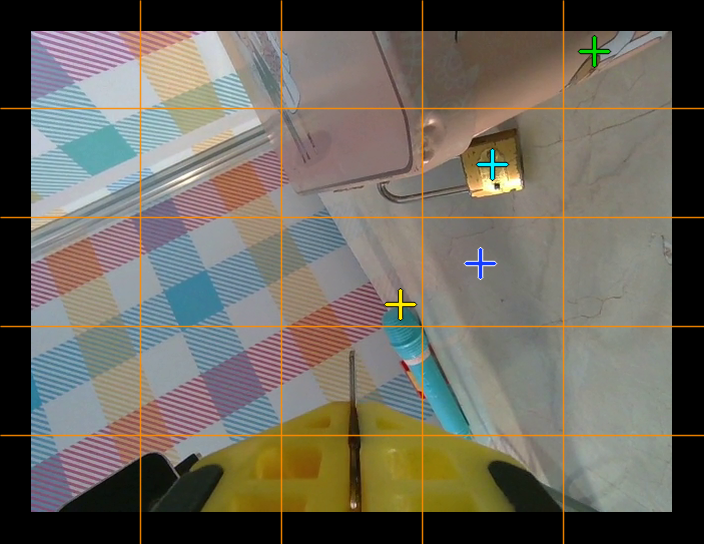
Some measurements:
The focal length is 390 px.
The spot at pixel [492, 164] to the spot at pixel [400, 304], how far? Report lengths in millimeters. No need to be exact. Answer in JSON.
{"value_mm": 382}

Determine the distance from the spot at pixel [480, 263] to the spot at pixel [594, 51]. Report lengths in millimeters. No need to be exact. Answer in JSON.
{"value_mm": 193}

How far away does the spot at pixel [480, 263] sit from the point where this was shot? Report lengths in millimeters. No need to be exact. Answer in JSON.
{"value_mm": 284}

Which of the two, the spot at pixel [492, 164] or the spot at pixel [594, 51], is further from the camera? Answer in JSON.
{"value": "spot at pixel [492, 164]"}

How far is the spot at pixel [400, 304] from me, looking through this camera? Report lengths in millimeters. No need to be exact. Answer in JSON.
{"value_mm": 555}

